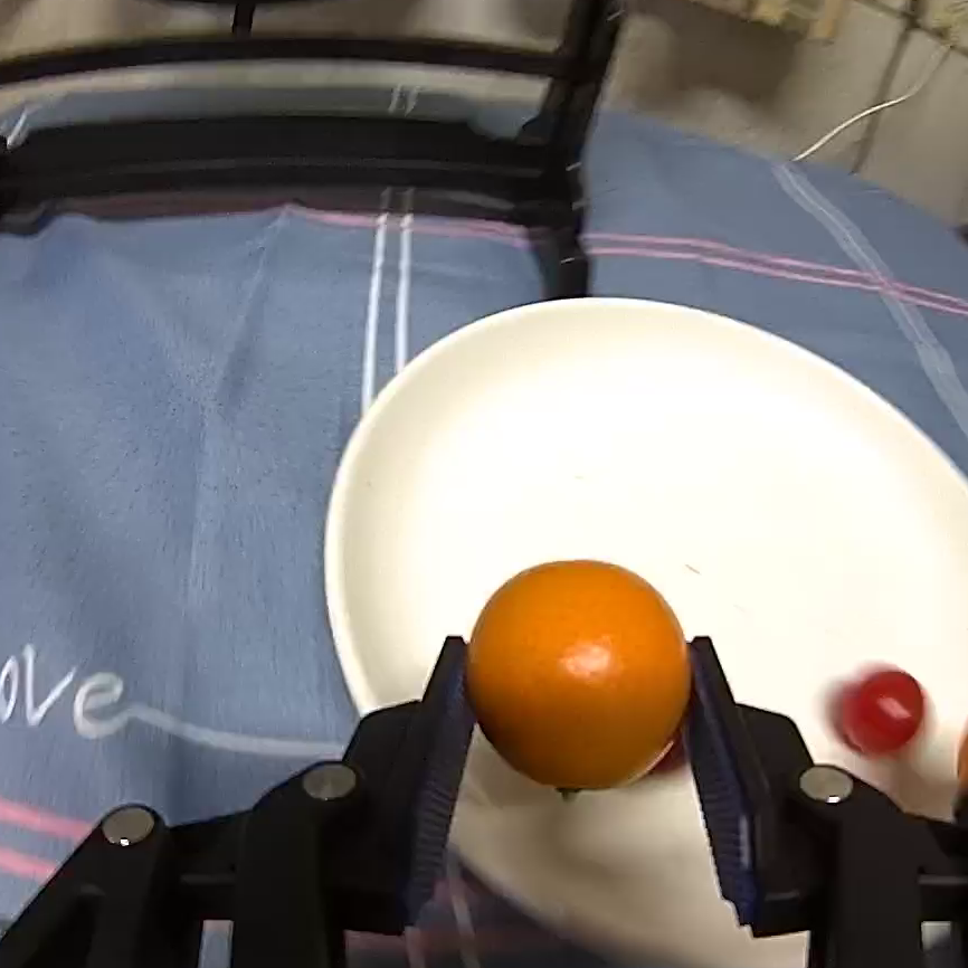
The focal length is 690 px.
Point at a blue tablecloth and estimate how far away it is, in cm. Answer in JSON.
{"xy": [70, 497], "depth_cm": 18.6}
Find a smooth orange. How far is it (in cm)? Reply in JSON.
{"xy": [578, 672], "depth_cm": 9.6}
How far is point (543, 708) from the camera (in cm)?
9.6
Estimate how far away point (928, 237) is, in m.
0.512
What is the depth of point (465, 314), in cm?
30.5
